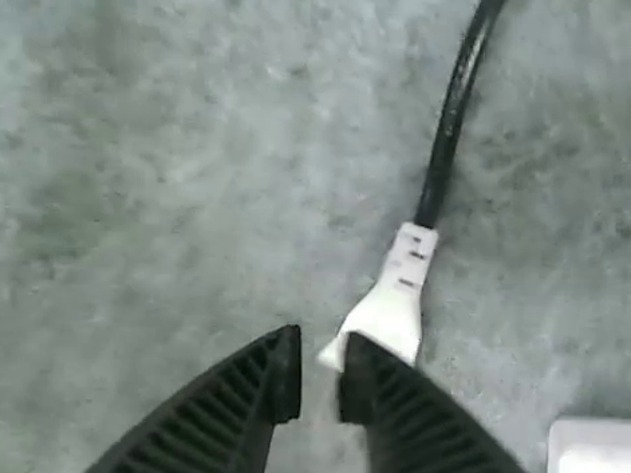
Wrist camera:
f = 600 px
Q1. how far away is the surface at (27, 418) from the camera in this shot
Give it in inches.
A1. 7.1in.

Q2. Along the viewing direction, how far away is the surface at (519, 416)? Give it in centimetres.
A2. 14.6cm.

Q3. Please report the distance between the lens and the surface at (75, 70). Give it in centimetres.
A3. 16.5cm.

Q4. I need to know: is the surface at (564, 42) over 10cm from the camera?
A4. Yep.

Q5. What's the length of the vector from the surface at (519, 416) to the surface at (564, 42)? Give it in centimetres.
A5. 8.9cm.

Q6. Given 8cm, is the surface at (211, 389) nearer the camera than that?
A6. Nope.

